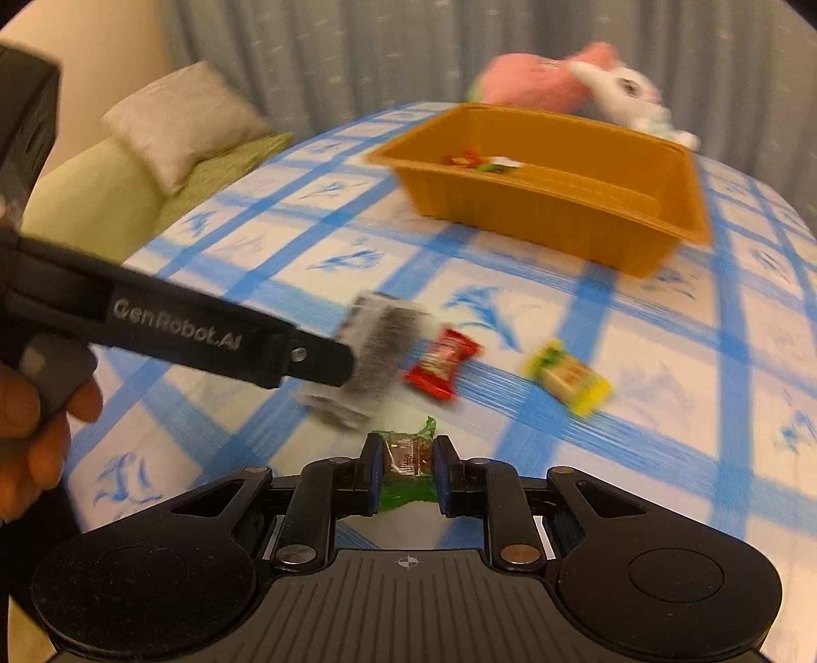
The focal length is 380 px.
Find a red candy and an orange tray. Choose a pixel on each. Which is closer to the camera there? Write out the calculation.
Red candy: pixel (435, 371), depth ≈ 19.0 cm
Orange tray: pixel (600, 192), depth ≈ 33.6 cm
Comparison: 19.0 < 33.6
Answer: red candy
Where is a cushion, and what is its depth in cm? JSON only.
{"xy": [185, 118], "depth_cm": 82.3}
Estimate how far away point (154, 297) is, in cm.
7.2
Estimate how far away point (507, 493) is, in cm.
7.7
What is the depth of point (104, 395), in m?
0.215
